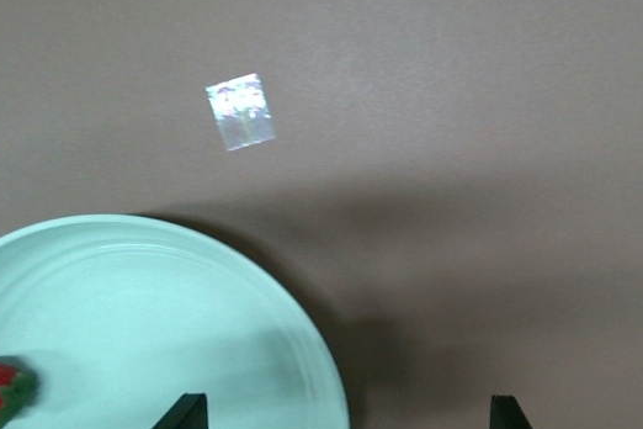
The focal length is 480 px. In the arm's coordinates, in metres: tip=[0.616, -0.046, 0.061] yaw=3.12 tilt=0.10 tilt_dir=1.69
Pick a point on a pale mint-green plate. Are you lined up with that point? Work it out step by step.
Pale mint-green plate: at (132, 294)
Going straight down, the gripper lands at: (357, 325)
Offset right in the picture ≈ -0.105 m
Offset up in the picture ≈ 0.020 m
Picture right, in the arm's axes = (cos(yaw), sin(yaw)) = (cos(3.12), sin(3.12)) = (-1.000, 0.022)
Picture up, in the arm's axes = (-sin(yaw), cos(yaw)) = (-0.022, -1.000)
Move = offset right × picture right + offset up × picture up = -0.105 × (-1.000, 0.022) + 0.020 × (-0.022, -1.000) = (0.105, -0.022) m
Goal = tip + move = (0.616, -0.046) + (0.105, -0.022) = (0.721, -0.068) m
Length of the move = √(0.105² + (-0.022)²) = 0.107 m
Lined up (within 0.02 m)? 0.107 ≥ 0.02, so no
